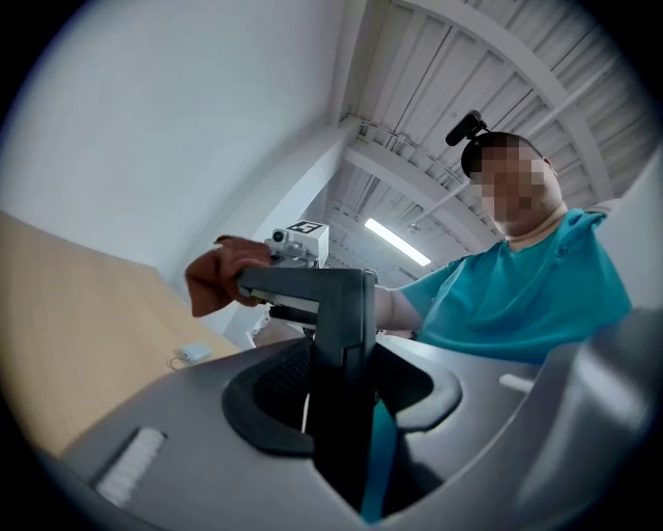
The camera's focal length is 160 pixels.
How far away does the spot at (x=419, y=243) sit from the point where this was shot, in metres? 2.784 m
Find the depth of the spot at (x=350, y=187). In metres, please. 2.482 m
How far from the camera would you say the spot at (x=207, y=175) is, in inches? 24.2 in
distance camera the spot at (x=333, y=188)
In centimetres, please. 253.2 cm
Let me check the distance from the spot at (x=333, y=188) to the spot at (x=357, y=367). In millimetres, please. 2805 mm
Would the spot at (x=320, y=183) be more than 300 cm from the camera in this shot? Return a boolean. false
